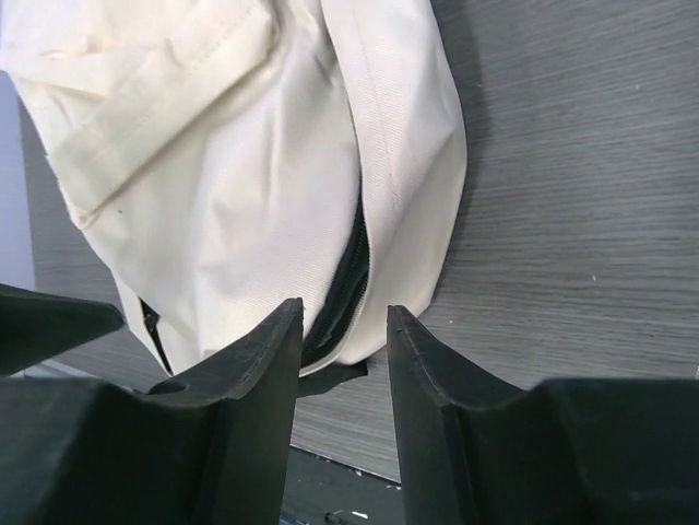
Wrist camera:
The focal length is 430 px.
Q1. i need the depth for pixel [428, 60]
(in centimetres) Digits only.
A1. 18.1

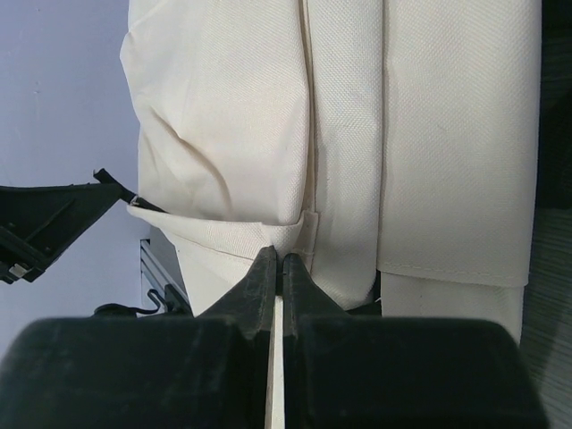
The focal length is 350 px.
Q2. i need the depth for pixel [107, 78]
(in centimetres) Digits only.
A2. 64.2

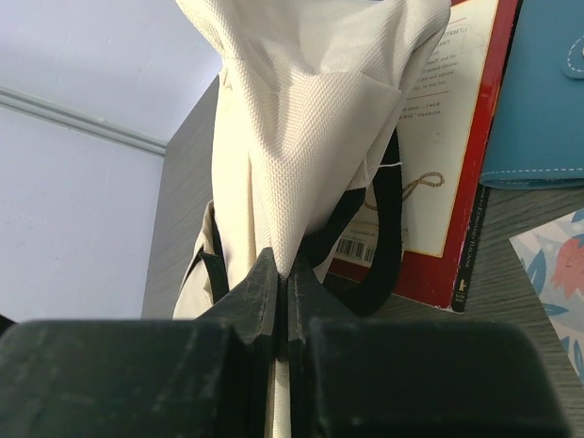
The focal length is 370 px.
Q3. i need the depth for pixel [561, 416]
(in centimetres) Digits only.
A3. 3.0

